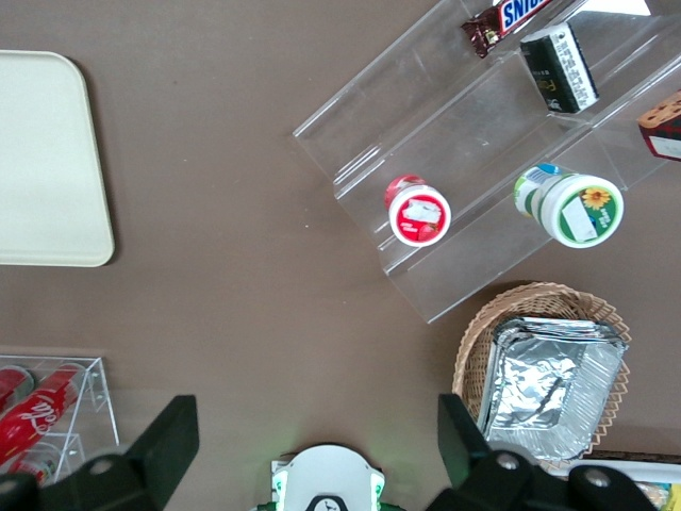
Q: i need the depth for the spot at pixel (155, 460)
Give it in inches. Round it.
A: 4 in
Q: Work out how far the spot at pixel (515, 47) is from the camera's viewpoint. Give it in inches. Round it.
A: 16 in
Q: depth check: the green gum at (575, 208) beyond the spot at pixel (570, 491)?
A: yep
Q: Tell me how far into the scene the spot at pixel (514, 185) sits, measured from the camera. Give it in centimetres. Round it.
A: 38 cm
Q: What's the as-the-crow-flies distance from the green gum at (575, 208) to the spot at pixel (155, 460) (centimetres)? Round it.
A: 31 cm
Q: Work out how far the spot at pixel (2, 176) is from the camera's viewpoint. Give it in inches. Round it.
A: 21 in
